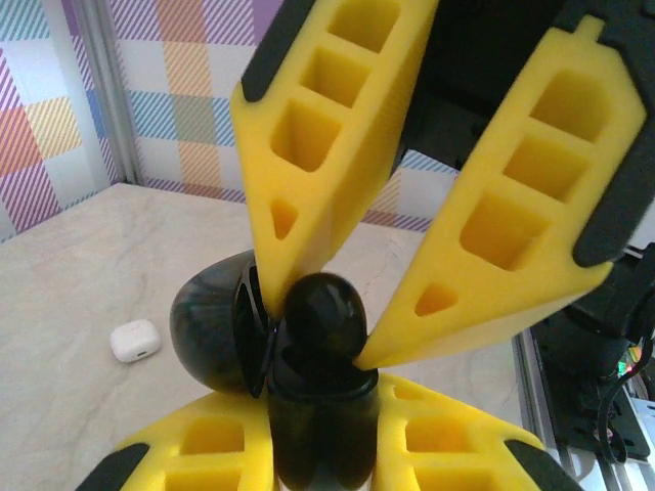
1. What depth would a depth sensor at the camera report for the small white pebble-shaped case at (135, 340)? Report lengths in centimeters. Use a full sentence.
The small white pebble-shaped case at (135, 340) lies at roughly 39.9 cm from the camera.
2. Which of these is closer to the viewer: the point at (142, 226) or the black earbud at (322, 317)? Use a full sentence.
Between the point at (142, 226) and the black earbud at (322, 317), the lens is nearest to the black earbud at (322, 317).
3. Please tell me the depth of the glossy black charging case at (315, 455) as seen from the camera. Report lengths in centimeters. Use a full sentence.
Measured from the camera, the glossy black charging case at (315, 455) is 6.4 cm away.
4. For the log: distance between the glossy black charging case at (315, 455) and the black earbud at (322, 317)? Report lengths in centimeters. Use a full sentence.
In the real scene, the glossy black charging case at (315, 455) and the black earbud at (322, 317) are separated by 2.3 cm, point to point.
5. Range to the point at (269, 287)? Report lengths in centimeters. Use a full sentence.
The point at (269, 287) has a depth from the camera of 6.6 cm.
6. For this image, determine the depth of the point at (390, 401). Report lengths in centimeters. Use a full sentence.
The picture puts the point at (390, 401) at a depth of 7.1 cm.
